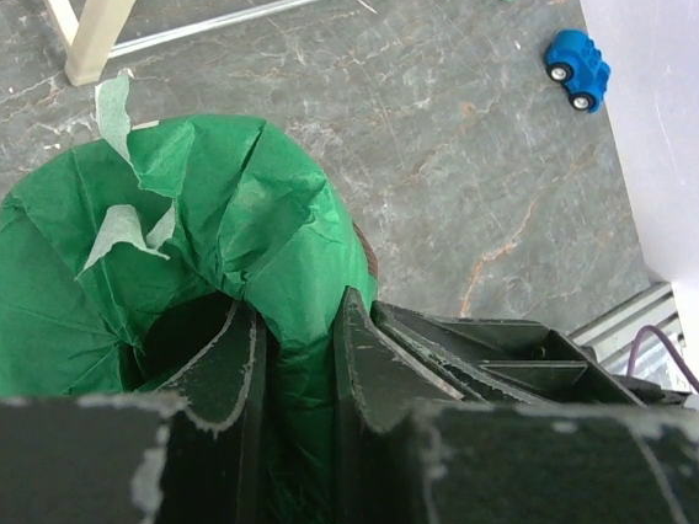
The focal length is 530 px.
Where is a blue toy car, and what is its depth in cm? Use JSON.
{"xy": [577, 69], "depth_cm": 60.1}
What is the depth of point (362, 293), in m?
0.136
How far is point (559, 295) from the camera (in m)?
0.588
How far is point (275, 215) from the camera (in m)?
0.118
